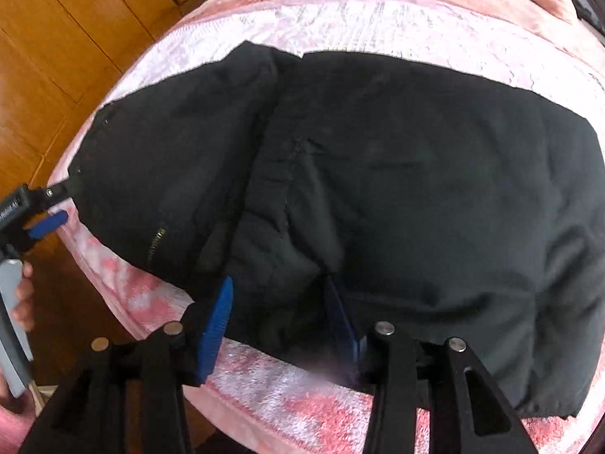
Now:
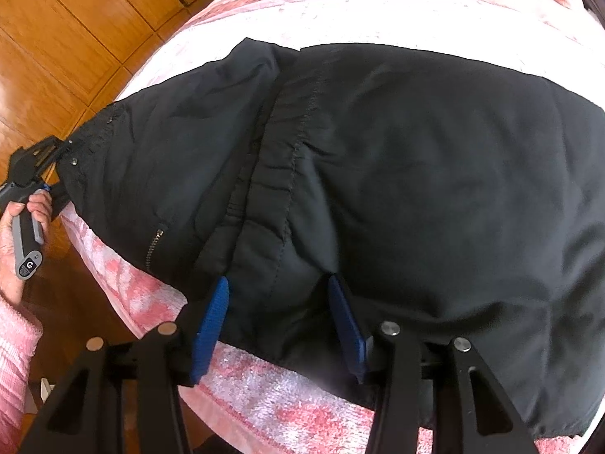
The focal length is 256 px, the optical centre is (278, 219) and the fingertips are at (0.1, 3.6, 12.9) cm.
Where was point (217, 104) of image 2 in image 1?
[216, 106]
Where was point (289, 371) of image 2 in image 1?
[294, 364]
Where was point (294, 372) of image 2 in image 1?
[299, 364]
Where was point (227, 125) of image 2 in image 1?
[229, 128]
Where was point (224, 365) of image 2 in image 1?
[229, 360]
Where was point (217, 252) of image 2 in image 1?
[217, 247]
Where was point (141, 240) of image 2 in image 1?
[141, 239]
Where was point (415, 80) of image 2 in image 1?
[410, 89]
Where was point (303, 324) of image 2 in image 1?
[303, 318]
